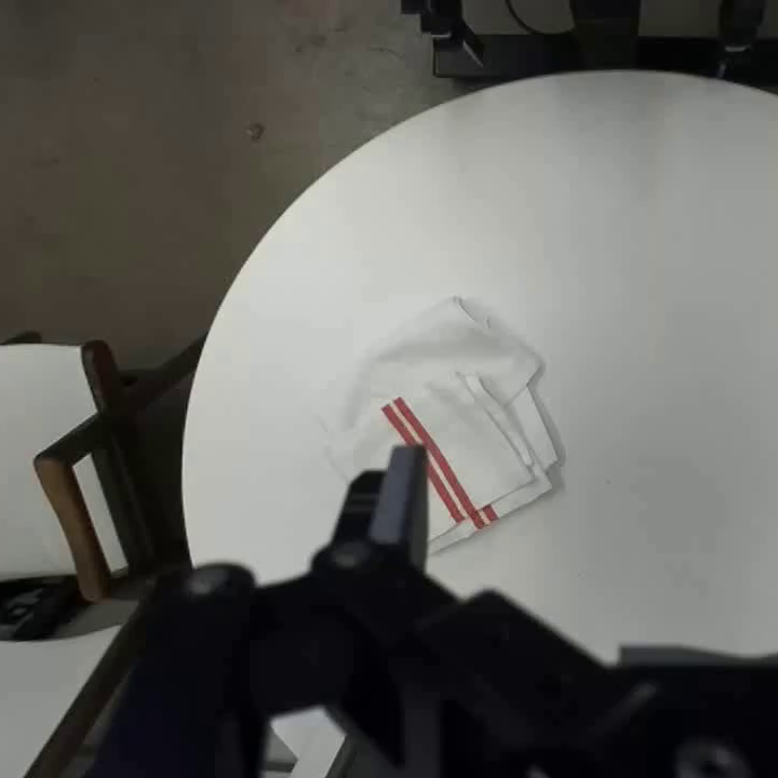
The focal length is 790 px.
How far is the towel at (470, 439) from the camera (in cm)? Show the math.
Real span: about 22.0 cm
Edge pixels: (374, 354), (536, 498)
Span in the image = sqrt((536 - 374)^2 + (498 - 354)^2) = 217 px
Distance from the camera = focal length * real span / span in the image = 790 * 22.0 / 217 = 80.1 cm
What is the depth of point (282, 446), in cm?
85.5
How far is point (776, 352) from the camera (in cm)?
73.1
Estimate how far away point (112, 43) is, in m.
1.661
